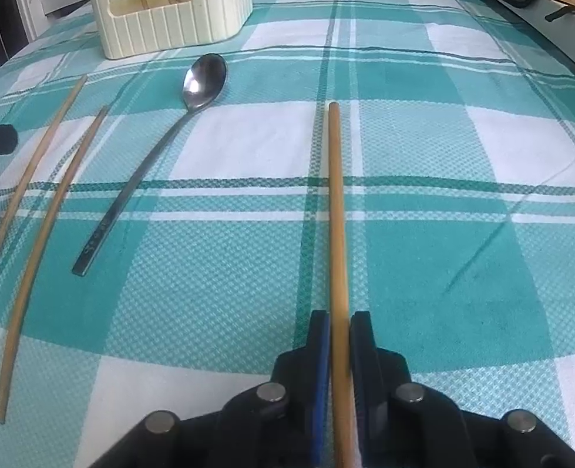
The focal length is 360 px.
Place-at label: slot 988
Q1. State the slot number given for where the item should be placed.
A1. The item should be placed at slot 988.

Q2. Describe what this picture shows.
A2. A black gripper is positioned around a thin wooden stick on a teal and white checked cloth, with a metal spoon, more wooden sticks and part of a cream container nearby.

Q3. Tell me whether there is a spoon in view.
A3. Yes, there is a spoon in view.

Q4. Quick one: how much further out is the chopstick located at [337, 219] than the spot at [199, 430], in mm?
A4. 85

